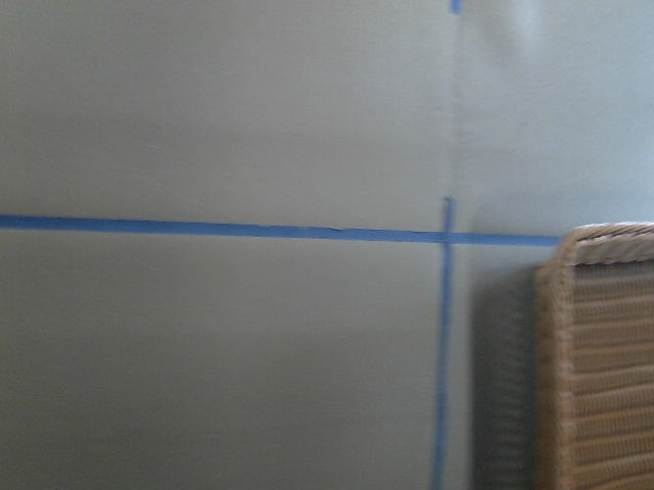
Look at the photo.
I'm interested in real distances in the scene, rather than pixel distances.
If I drew a straight line from the spot at column 331, row 395 to the spot at column 572, row 266, how long would it be? Roughly is fine. -> 24 cm
If I drew a straight line from the spot at column 81, row 276 to the spot at column 592, row 424, how long would it be? Roughly is fine. -> 45 cm
If I drew a straight line from the spot at column 77, row 170 to the spot at column 82, row 62, how long would it be? Roughly is fine. -> 8 cm
